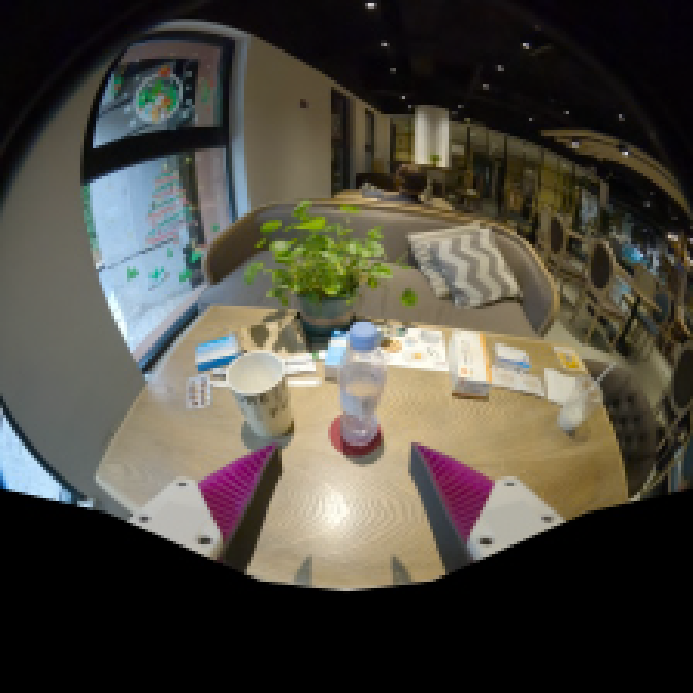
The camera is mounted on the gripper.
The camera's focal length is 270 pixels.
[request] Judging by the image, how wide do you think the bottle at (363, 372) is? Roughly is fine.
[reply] 50 mm
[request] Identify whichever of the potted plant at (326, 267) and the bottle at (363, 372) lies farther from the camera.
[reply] the potted plant
